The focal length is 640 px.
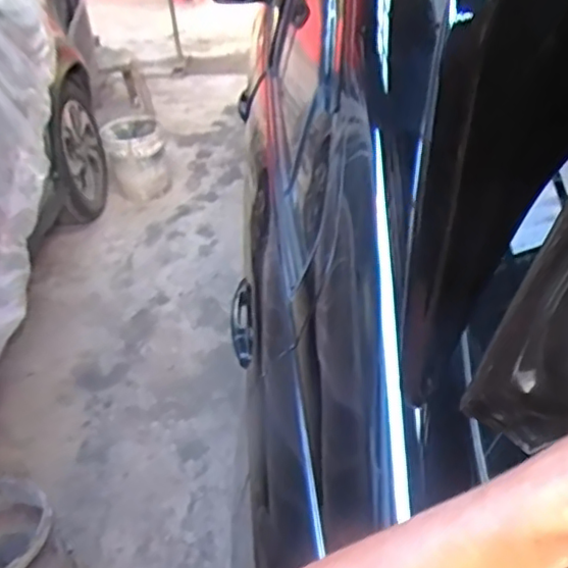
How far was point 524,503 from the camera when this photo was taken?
0.741ft

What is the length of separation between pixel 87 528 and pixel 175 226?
1417 millimetres

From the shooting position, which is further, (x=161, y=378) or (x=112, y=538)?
(x=161, y=378)

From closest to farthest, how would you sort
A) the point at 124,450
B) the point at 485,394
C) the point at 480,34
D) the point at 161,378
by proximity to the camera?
the point at 480,34, the point at 485,394, the point at 124,450, the point at 161,378

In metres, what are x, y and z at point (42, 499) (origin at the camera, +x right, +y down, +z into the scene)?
(-0.549, 0.493, 1.448)

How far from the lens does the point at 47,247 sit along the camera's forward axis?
2.646 meters

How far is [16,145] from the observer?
200.2cm

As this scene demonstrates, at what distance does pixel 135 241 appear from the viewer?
2.739m

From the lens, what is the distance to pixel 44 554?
135.4 cm

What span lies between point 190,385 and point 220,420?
0.507ft

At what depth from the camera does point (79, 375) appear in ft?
7.084

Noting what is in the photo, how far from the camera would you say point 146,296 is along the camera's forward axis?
2.445 meters

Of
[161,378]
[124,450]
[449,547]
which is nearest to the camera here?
[449,547]

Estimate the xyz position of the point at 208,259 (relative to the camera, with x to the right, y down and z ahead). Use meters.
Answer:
(-0.295, -0.090, 2.578)

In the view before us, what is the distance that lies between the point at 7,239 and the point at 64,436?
0.608 meters

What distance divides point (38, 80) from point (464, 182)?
2337 millimetres

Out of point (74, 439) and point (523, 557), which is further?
point (74, 439)

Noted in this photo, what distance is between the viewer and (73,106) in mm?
2628

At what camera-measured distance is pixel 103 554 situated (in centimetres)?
163.7

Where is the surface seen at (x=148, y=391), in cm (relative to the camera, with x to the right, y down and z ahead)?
(-43.6, 35.2, 207.0)

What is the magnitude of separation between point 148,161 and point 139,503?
63.65 inches

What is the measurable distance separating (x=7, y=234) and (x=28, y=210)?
14.0 centimetres

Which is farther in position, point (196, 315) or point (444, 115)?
point (196, 315)
